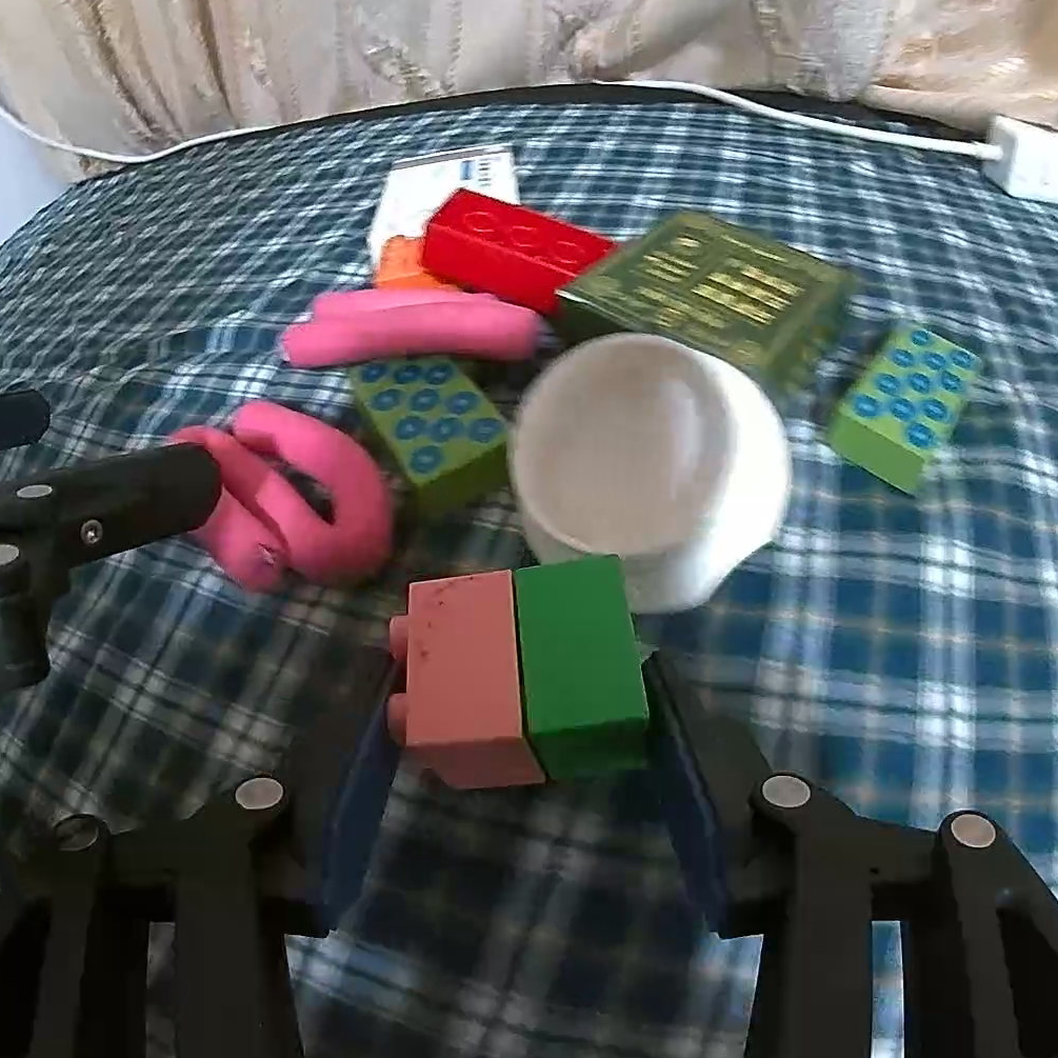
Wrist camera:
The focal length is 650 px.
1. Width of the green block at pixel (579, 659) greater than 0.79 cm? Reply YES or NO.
YES
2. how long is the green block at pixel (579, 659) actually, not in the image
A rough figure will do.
4 cm or so.
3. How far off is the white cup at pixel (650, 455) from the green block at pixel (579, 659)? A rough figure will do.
I'd say 5 cm.
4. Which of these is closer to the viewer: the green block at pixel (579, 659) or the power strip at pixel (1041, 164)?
That would be the green block.
